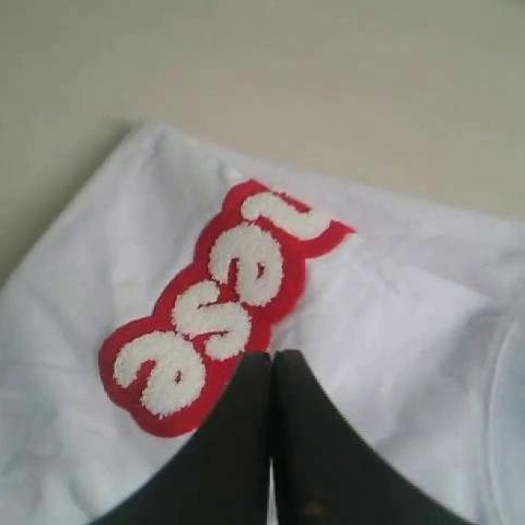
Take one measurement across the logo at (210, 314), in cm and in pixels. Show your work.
True size ~ 15.0 cm
Endpoints: (130, 412), (303, 203)
Apparent size = sqrt((303 - 130)**2 + (412 - 203)**2) = 271 px
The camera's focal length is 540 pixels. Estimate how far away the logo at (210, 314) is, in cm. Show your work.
Distance = focal length * true size / apparent size = 540 * 15.0 / 271 = 29.9 cm
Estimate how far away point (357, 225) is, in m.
0.336
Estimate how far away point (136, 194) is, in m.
0.349
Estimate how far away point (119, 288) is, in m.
0.303
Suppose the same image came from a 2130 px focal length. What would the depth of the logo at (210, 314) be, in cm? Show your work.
Distance = focal length * true size / apparent size = 2130 * 15.0 / 271 = 117.9 cm
